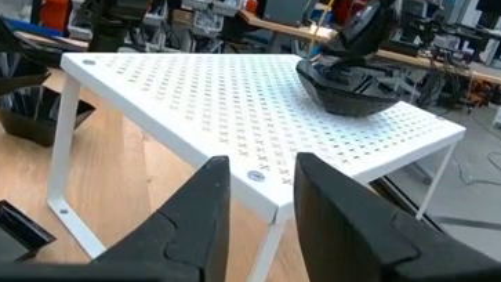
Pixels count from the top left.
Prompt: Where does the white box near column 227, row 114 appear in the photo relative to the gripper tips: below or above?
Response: above

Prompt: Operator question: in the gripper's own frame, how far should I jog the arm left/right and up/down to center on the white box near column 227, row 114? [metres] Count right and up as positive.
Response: [-0.002, -0.068]

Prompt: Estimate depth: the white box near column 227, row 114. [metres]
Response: 0.314

